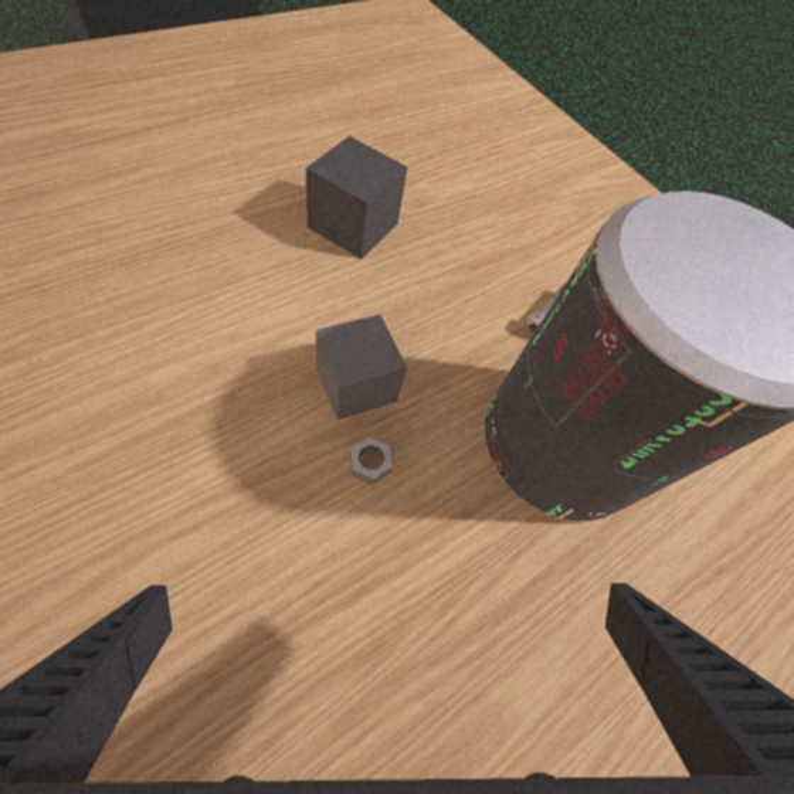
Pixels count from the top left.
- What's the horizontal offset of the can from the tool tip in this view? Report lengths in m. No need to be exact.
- Right 0.06 m.
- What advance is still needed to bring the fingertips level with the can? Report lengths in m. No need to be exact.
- Approximately 0.02 m.
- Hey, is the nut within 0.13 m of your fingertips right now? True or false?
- True.
